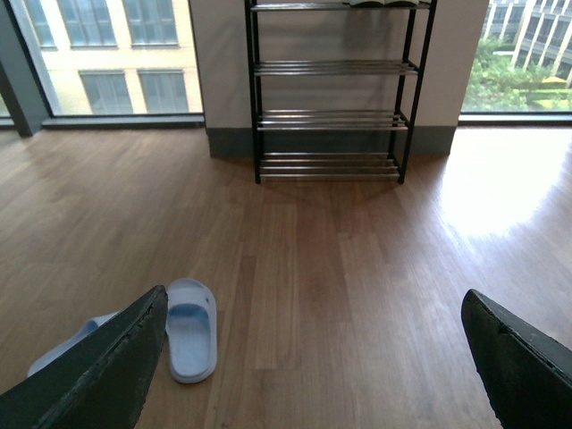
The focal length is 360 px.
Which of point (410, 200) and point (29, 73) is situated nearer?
point (410, 200)

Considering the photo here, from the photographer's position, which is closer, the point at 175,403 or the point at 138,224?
the point at 175,403

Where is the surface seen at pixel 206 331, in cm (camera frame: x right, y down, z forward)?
(-15.0, 21.2, 67.1)

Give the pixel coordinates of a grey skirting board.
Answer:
[231, 143]

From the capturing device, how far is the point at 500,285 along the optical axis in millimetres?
798

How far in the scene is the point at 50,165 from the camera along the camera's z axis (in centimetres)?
140.5

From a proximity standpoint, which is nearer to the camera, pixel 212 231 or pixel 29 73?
pixel 212 231

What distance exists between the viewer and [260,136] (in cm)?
132.3

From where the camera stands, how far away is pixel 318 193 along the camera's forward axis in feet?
3.874

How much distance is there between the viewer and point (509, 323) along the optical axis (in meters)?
0.081

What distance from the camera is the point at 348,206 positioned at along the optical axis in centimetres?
110.8

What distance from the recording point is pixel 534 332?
0.080 m

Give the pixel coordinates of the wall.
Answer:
[223,63]

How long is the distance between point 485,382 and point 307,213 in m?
0.987

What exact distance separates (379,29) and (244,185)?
65.8cm

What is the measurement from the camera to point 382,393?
1.960 ft

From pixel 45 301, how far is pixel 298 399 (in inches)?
23.43

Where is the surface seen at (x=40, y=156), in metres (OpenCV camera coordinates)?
(-1.036, -0.261, 1.486)

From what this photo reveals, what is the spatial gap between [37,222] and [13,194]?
265 mm
